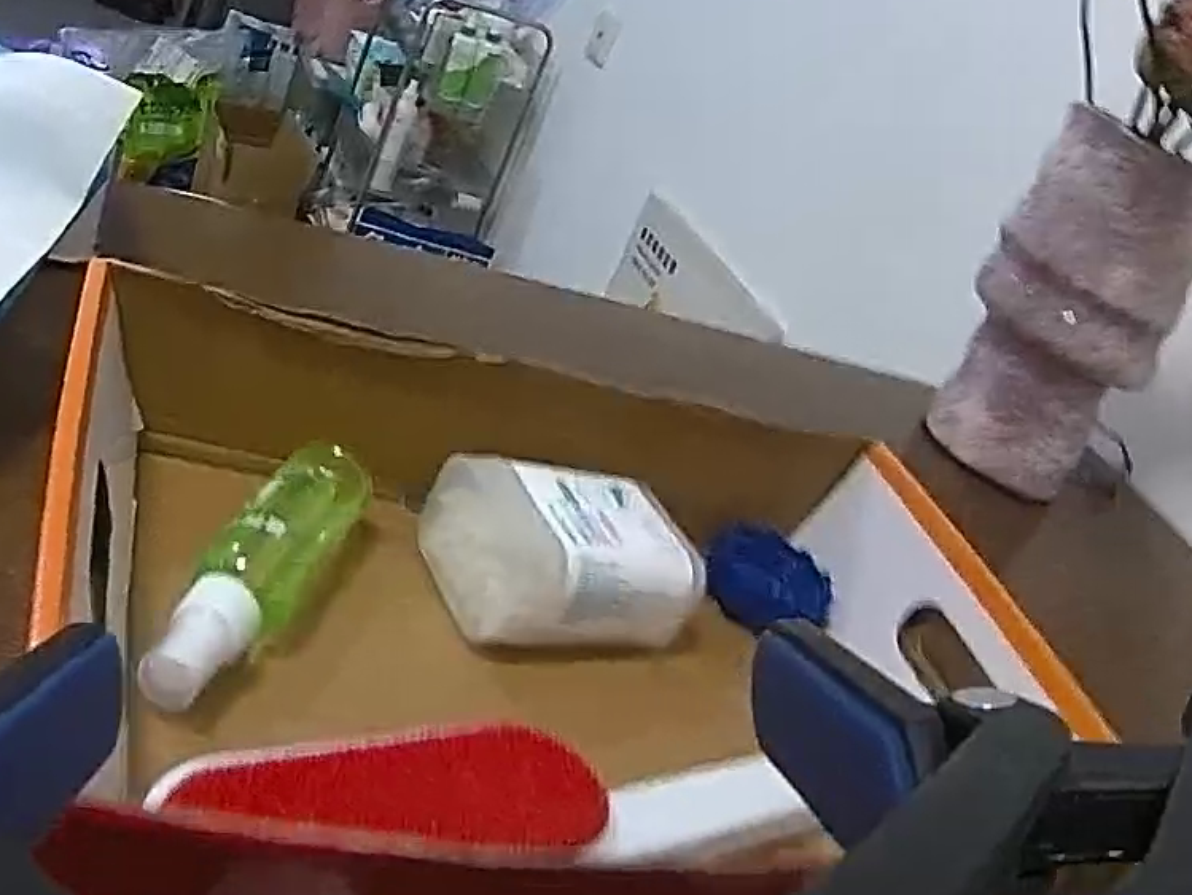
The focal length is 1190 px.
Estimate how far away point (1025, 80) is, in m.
1.056
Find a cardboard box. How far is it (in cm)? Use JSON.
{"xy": [354, 344], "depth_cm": 42.0}
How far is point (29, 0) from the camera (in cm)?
370.4
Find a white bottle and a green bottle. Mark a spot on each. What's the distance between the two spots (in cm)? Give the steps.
White bottle: pixel (540, 553), depth ≈ 38.3 cm
Green bottle: pixel (266, 561), depth ≈ 35.1 cm
Gap across the image ≈ 8.5 cm
Depth gap = 38.3 - 35.1 = 3.2 cm
Total distance = sqrt(gap across the image^2 + depth gap^2) = sqrt(8.5^2 + 3.2^2) = 9.1 cm
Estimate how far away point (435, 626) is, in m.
0.394
